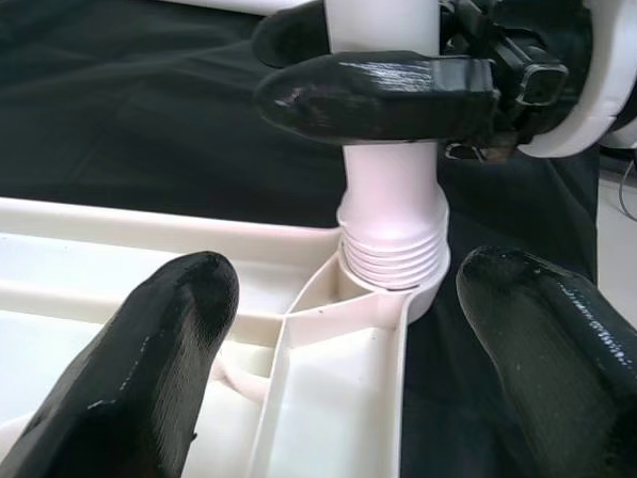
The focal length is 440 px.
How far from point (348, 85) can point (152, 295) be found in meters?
0.07

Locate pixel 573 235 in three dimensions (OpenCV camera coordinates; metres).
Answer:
(0.159, -0.002, 0.272)

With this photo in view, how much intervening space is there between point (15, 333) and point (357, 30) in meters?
0.22

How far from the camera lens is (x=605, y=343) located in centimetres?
6.2

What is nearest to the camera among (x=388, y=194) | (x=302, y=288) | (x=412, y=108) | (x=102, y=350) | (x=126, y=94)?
(x=102, y=350)

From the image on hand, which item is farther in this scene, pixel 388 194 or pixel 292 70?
pixel 388 194

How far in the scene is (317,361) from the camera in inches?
7.87

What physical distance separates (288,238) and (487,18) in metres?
0.13

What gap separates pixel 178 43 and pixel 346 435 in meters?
0.42

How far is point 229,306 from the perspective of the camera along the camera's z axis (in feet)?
0.31

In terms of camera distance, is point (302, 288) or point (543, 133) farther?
point (302, 288)

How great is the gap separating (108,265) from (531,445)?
0.23 meters

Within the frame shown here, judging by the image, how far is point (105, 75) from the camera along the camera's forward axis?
42.4 cm

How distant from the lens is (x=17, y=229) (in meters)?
0.26

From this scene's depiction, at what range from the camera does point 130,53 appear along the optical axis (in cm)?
44.3

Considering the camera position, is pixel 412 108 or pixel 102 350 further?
pixel 412 108

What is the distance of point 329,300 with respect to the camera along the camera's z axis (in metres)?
0.21

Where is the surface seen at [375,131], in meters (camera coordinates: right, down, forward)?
(0.015, -0.029, 0.117)

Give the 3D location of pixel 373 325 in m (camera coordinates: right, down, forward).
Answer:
(0.026, 0.041, 0.205)

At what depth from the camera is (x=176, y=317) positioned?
0.228 feet

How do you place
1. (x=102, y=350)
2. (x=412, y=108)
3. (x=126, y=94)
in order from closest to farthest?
(x=102, y=350), (x=412, y=108), (x=126, y=94)

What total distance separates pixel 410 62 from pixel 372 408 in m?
0.14

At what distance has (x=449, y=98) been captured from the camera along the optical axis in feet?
0.37
